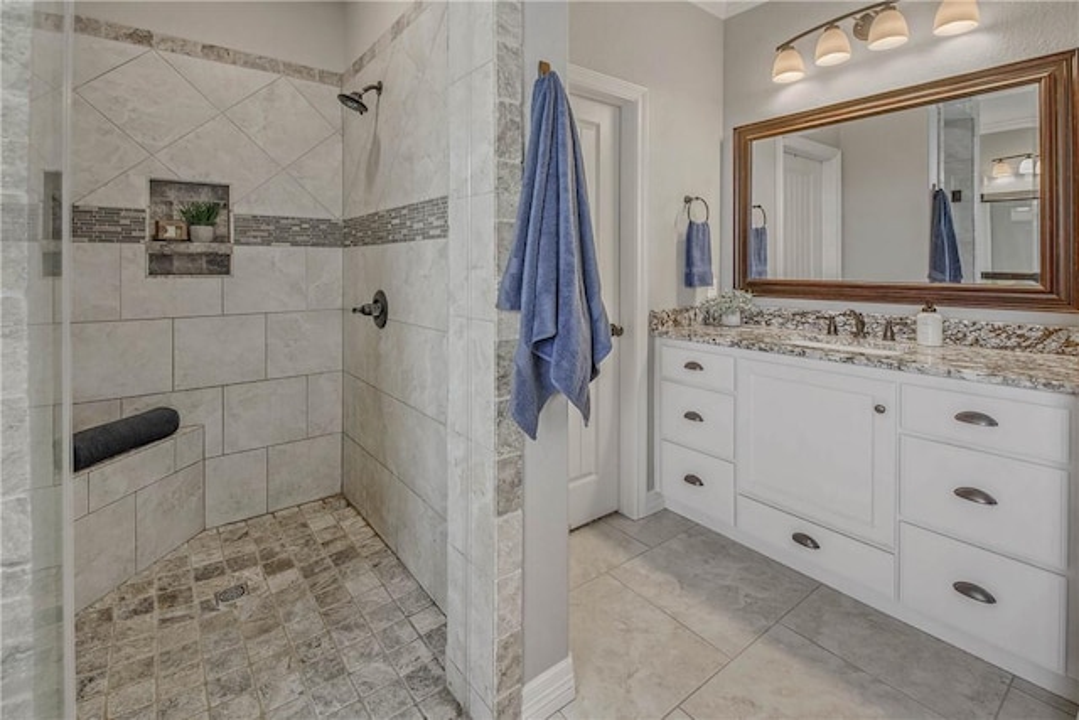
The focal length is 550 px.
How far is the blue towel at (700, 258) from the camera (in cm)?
283.2
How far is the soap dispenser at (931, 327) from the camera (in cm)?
222.9
